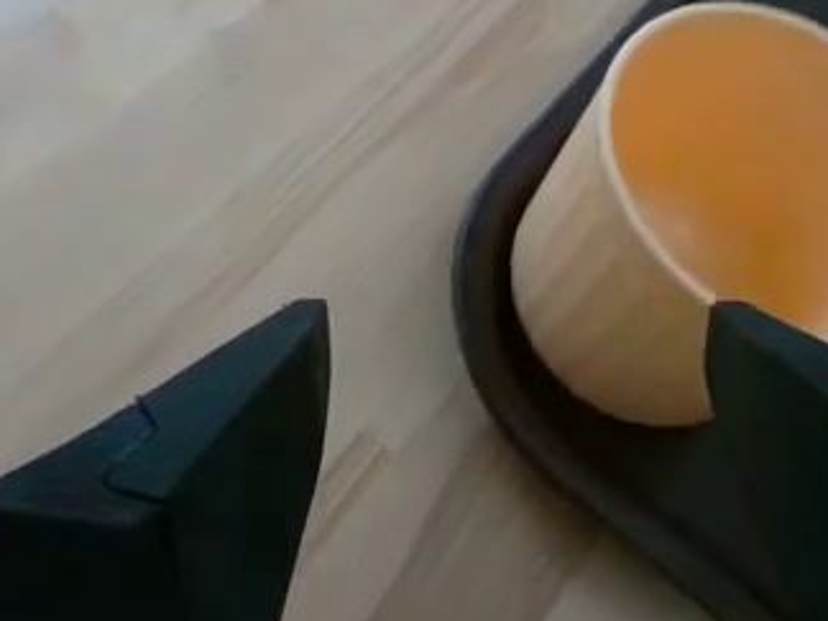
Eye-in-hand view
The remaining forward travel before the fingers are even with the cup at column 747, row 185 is 133 mm.
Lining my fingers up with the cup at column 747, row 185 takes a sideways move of 75 mm to the right.
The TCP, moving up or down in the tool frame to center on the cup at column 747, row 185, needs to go 23 mm down.
